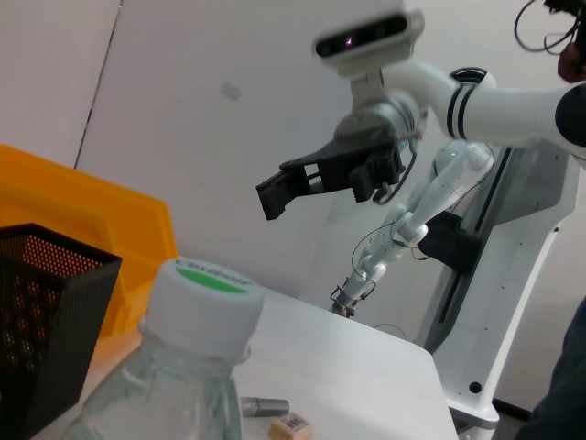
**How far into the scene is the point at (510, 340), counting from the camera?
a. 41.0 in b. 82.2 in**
b

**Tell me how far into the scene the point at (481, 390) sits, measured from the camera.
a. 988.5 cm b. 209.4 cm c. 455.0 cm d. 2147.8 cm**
b

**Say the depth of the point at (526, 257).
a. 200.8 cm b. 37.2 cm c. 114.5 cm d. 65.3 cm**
a

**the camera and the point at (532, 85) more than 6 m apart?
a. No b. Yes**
a

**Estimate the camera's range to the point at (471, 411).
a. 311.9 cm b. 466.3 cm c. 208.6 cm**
c

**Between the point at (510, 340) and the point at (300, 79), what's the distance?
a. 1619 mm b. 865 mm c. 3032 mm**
a

